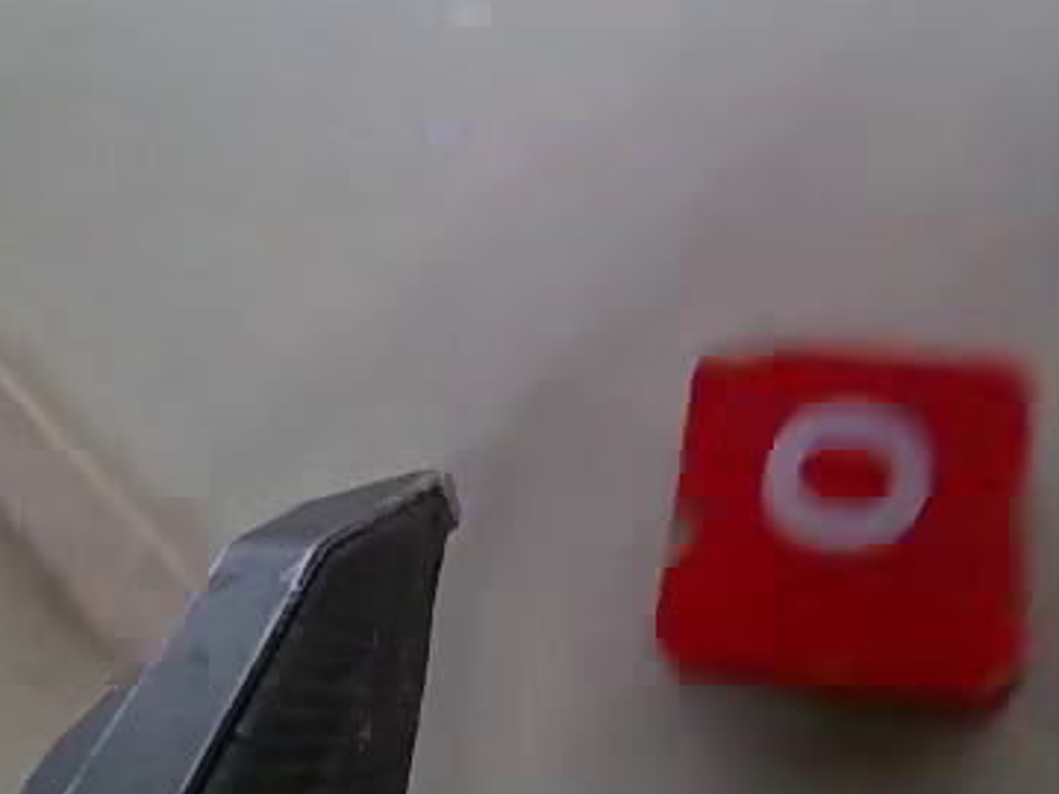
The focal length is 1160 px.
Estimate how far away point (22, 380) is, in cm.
14.0
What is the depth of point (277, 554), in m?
0.077
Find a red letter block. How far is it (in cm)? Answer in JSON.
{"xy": [845, 516], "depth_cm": 9.8}
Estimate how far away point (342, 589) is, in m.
0.077
